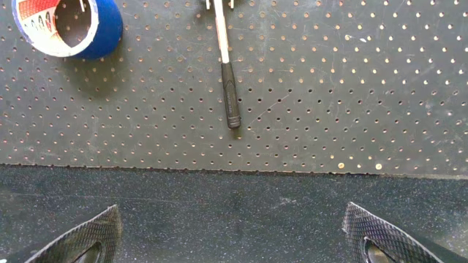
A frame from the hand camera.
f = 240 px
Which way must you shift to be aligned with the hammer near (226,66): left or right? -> Left
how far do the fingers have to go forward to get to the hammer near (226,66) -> 22.8 centimeters
